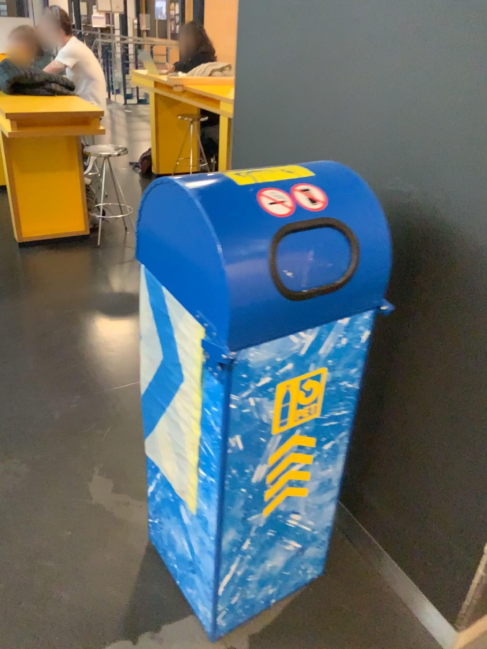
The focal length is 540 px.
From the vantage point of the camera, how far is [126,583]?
1439 mm

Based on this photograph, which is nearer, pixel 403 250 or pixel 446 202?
pixel 446 202

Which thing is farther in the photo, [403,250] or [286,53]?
[286,53]

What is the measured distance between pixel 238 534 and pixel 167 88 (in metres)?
4.19

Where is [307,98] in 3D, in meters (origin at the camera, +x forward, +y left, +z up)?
(1.40, -0.17, 0.57)

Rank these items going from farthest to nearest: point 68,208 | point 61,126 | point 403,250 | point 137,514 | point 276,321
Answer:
point 68,208, point 61,126, point 137,514, point 403,250, point 276,321

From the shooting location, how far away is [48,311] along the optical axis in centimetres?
274

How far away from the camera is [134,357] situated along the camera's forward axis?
2371 mm

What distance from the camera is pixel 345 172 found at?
3.44 feet

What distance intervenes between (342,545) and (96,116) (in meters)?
2.48

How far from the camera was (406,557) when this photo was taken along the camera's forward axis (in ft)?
4.64

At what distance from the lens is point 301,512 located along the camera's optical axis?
1261 millimetres

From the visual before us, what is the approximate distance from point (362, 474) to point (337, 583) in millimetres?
302

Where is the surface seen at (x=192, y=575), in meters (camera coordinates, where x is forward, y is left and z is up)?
(1.36, 0.13, -0.65)

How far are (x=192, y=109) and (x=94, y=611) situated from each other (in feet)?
13.0

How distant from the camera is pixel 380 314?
1.09m

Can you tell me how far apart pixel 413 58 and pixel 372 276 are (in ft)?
1.51

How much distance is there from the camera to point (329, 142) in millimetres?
1355

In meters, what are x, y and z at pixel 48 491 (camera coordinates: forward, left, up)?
(1.70, 0.61, -0.55)

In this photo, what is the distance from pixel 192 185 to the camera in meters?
0.94

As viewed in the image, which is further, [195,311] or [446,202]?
[446,202]

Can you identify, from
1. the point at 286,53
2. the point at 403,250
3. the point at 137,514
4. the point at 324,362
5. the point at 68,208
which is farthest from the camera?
the point at 68,208

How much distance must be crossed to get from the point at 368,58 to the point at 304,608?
1355 mm
